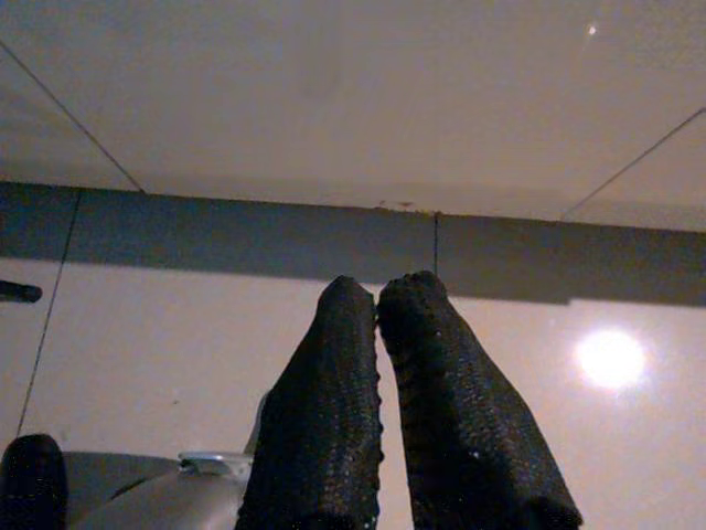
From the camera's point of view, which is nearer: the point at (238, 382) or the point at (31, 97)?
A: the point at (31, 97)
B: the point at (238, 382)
A: the point at (31, 97)
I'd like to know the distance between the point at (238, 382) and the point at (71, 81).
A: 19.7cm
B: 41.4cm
B: 41.4cm
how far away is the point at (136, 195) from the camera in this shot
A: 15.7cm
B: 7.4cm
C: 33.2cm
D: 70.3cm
D: 70.3cm
